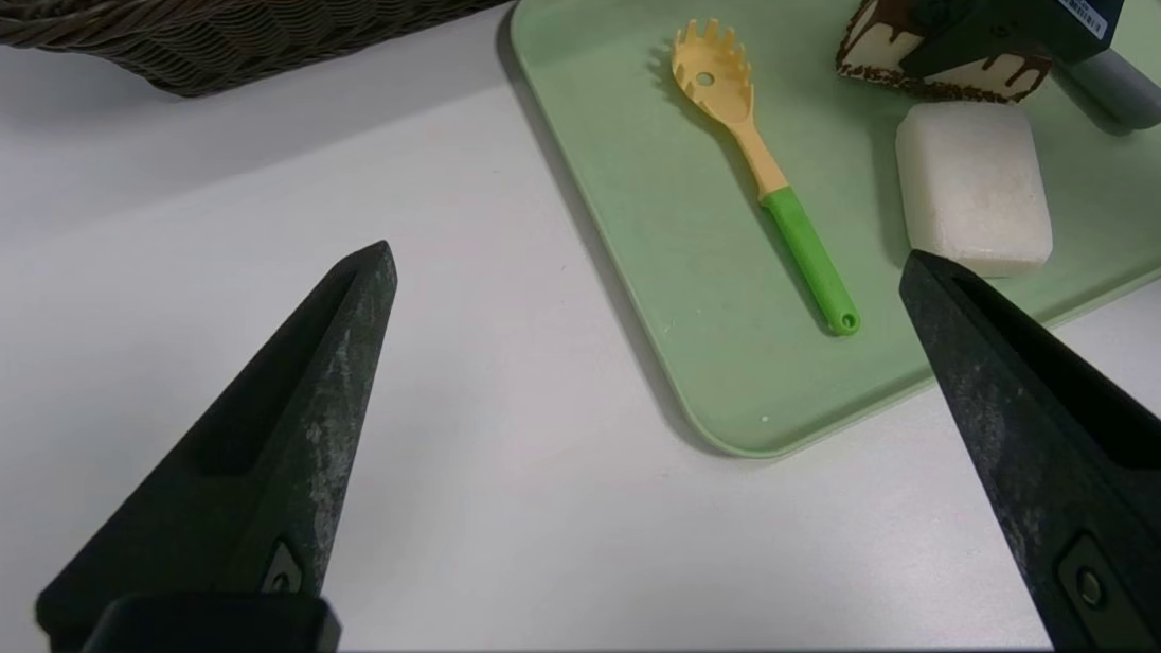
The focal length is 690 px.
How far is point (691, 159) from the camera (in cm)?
34.4
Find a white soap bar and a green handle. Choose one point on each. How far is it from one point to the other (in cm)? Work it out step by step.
White soap bar: at (978, 218), depth ≈ 31.3 cm
Green handle: at (785, 208), depth ≈ 32.4 cm
Offset in the image plane ≈ 8.6 cm
Depth offset = 32.4 - 31.3 = 1.1 cm
Total distance = √(offset in the image plane² + depth offset²) = √(8.6² + 1.1²) = 8.7 cm
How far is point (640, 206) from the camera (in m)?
0.33
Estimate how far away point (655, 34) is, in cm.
36.7
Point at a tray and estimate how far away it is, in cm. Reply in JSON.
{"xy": [1157, 192], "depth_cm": 35.6}
